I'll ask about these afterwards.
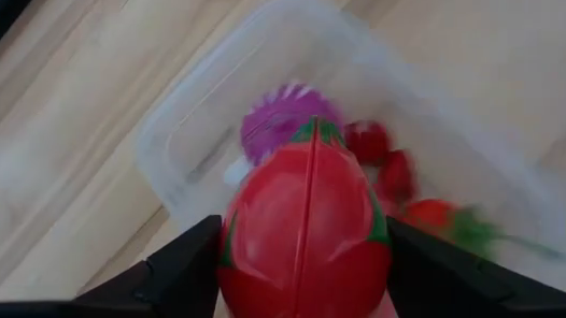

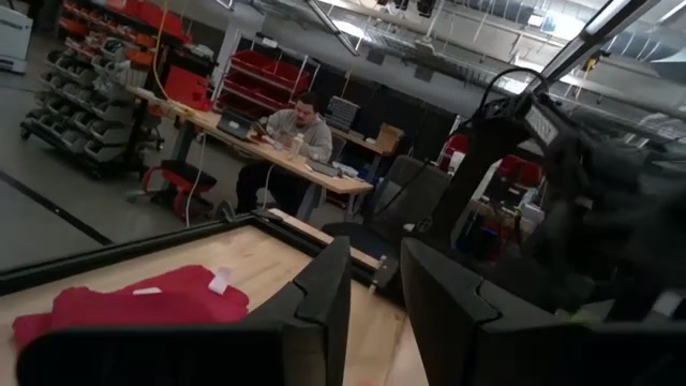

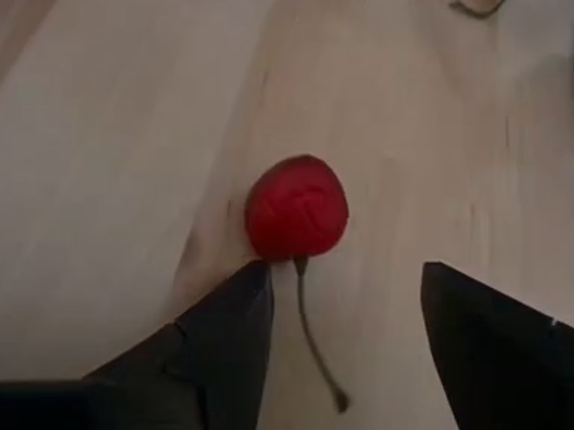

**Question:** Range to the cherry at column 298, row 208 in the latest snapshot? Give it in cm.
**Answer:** 10.7 centimeters

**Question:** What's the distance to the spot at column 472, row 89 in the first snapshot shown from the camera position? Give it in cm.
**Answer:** 19.7 centimeters

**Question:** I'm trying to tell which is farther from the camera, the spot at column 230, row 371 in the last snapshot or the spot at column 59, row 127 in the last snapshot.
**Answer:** the spot at column 59, row 127 in the last snapshot

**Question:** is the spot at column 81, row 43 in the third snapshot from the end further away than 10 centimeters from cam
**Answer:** yes

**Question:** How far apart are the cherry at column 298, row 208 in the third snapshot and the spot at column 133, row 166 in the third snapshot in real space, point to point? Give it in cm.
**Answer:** 3.7 centimeters

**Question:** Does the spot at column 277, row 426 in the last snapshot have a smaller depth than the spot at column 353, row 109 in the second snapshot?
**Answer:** yes

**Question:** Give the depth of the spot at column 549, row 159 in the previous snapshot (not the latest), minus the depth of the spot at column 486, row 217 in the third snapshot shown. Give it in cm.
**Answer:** 19.5 centimeters

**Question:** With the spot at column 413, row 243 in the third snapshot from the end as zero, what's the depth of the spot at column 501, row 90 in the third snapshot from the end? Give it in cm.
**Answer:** 10.8 centimeters

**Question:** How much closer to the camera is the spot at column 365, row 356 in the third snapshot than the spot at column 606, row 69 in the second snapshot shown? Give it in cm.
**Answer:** 334.2 centimeters

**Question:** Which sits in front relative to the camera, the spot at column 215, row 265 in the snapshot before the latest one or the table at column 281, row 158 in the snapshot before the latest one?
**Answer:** the spot at column 215, row 265 in the snapshot before the latest one

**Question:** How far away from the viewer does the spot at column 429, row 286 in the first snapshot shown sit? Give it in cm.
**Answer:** 7.7 centimeters

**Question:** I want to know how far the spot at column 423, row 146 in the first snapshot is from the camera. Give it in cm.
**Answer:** 19.6 centimeters

